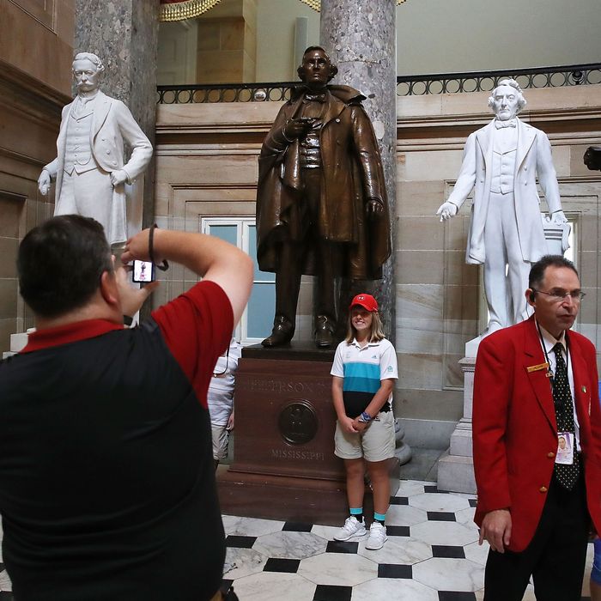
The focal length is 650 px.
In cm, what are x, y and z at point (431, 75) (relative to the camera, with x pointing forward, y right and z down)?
(729, 148, -253)

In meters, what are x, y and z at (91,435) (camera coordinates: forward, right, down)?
(1.05, -0.34, 0.22)

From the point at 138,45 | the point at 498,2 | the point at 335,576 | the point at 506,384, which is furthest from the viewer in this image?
the point at 498,2

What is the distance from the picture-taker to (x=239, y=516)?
4203 millimetres

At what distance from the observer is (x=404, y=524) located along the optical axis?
4.11 meters

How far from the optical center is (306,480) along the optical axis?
4.17 metres

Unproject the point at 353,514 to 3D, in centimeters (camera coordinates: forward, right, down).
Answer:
(389, 32, 129)

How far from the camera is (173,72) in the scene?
34.9 ft

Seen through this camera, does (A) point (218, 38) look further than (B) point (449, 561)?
Yes

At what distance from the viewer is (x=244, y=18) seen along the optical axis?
10188 mm

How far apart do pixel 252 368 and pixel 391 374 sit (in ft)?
3.26

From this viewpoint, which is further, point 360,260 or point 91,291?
point 360,260

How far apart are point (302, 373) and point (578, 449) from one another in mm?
2268

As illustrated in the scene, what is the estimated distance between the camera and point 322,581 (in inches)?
127

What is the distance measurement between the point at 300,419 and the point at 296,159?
1.75 meters

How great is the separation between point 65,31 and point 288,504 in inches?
254

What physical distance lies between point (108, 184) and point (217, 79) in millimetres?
5297

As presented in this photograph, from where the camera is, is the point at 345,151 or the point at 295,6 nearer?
the point at 345,151

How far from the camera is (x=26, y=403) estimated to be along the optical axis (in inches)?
41.6

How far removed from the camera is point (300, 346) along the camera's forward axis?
179 inches

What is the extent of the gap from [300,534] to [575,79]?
5.76 m

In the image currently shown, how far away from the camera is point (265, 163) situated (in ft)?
14.7

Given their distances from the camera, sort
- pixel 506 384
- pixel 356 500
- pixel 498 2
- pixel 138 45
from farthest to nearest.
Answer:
1. pixel 498 2
2. pixel 138 45
3. pixel 356 500
4. pixel 506 384
